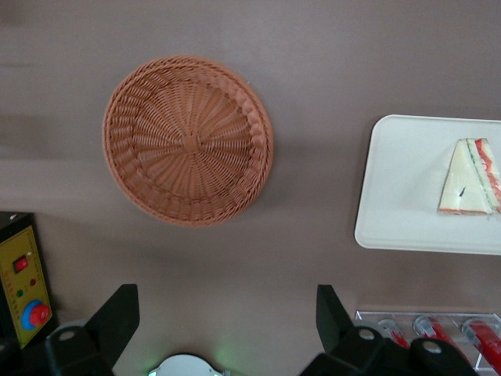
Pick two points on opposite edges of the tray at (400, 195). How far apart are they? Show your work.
Real size ≈ 26.8 cm
Edges: (427, 251), (433, 118)
Apparent size = sqrt((433 - 427)^2 + (251 - 118)^2) = 133 px
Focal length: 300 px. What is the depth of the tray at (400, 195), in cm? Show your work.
Depth = focal length * real size / apparent size = 300 * 26.8 / 133 = 60.5 cm
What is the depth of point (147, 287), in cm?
67.9
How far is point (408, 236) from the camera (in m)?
0.61
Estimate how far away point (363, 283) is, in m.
0.66
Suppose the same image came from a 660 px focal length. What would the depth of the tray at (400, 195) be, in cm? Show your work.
Depth = focal length * real size / apparent size = 660 * 26.8 / 133 = 133.0 cm
